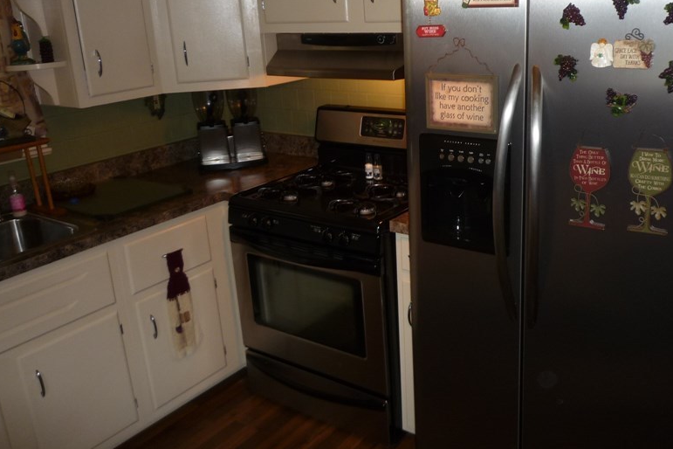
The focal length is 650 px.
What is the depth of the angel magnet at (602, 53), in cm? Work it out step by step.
Endpoints: (601, 38), (601, 68)
Real size ≈ 7.1 cm
Apparent size = 68 − 38 = 30 px
Distance = focal length × real size / apparent size = 650 × 7.1 / 30 = 153.8 cm
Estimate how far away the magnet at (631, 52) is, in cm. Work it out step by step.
Endpoints: (613, 54), (653, 54)
Real size ≈ 9.2 cm
Apparent size = 653 − 613 = 40 px
Distance = focal length × real size / apparent size = 650 × 9.2 / 40 = 149.5 cm
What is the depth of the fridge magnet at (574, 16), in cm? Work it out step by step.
Endpoints: (559, 21), (585, 21)
Real size ≈ 6.2 cm
Apparent size = 585 − 559 = 26 px
Distance = focal length × real size / apparent size = 650 × 6.2 / 26 = 155.0 cm
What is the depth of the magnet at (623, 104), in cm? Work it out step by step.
Endpoints: (605, 100), (637, 100)
Real size ≈ 7.7 cm
Apparent size = 637 − 605 = 32 px
Distance = focal length × real size / apparent size = 650 × 7.7 / 32 = 156.4 cm
